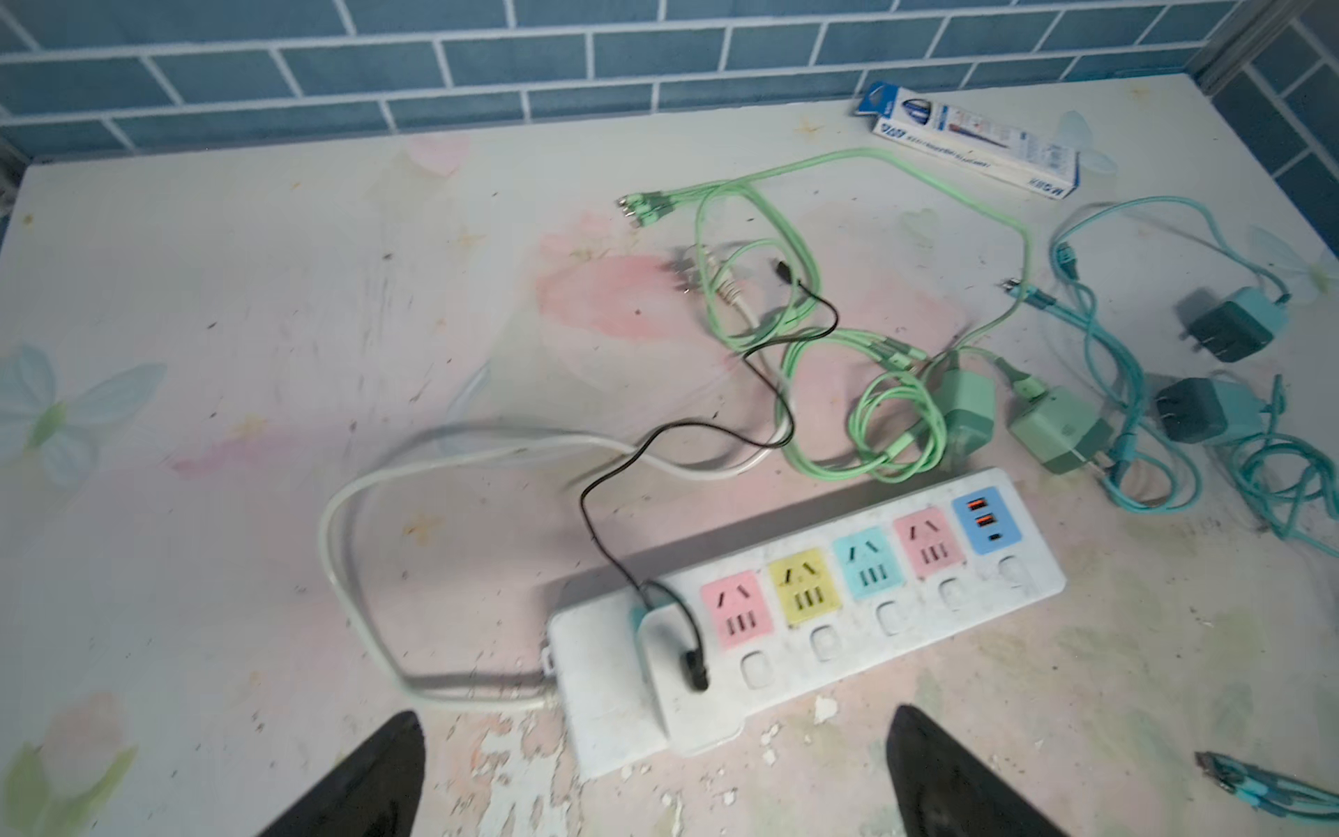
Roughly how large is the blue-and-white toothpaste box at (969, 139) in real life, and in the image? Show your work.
Real size ≈ 20.3 cm
Opposite edges: (861, 102), (1078, 178)
Size in the image = √((1078 - 861)² + (178 - 102)²) = 230 px
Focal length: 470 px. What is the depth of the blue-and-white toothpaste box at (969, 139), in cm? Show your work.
Distance from the camera = focal length · real size / size in the image = 470 · 20.3 / 230 = 41.5 cm
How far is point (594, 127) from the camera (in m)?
0.43
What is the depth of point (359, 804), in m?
0.07
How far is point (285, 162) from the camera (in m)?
0.39
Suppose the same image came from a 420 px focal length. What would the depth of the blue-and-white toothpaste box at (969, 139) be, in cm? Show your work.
Distance from the camera = focal length · real size / size in the image = 420 · 20.3 / 230 = 37.1 cm
